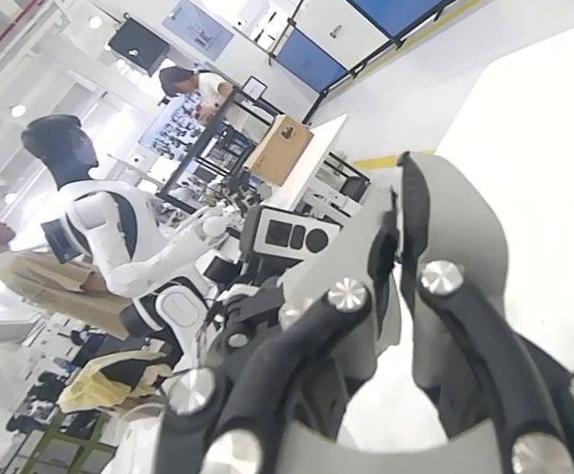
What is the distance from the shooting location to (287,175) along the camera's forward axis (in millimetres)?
1921

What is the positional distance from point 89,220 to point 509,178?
1230 mm

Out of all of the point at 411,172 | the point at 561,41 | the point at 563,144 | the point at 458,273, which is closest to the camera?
the point at 458,273

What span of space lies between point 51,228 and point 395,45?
3.31 meters

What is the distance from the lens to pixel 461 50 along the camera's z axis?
2.36 meters

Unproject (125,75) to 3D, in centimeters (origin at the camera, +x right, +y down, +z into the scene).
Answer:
(-163.9, -180.5, 496.3)

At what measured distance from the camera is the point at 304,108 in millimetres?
4691

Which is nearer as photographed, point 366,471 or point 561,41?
point 366,471

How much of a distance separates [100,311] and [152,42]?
3.15 m

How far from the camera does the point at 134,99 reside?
502.3 cm

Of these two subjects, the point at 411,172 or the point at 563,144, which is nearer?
the point at 411,172

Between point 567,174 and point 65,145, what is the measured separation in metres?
1.47

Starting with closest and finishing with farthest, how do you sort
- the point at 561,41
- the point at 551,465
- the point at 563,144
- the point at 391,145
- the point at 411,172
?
the point at 551,465
the point at 411,172
the point at 563,144
the point at 561,41
the point at 391,145

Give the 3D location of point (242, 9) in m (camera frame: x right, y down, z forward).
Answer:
(-0.523, -2.816, 5.020)

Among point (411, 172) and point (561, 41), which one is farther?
point (561, 41)

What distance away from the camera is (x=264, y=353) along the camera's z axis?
3.32 inches

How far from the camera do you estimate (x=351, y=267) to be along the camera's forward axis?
0.336 ft

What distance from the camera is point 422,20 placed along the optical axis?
313.3 cm

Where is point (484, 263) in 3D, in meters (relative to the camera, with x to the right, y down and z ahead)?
(0.049, 0.007, 0.092)

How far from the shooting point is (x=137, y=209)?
142.3 cm

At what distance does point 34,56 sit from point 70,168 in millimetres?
4366

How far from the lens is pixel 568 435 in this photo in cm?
5.7

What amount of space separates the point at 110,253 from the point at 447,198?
53.05 inches
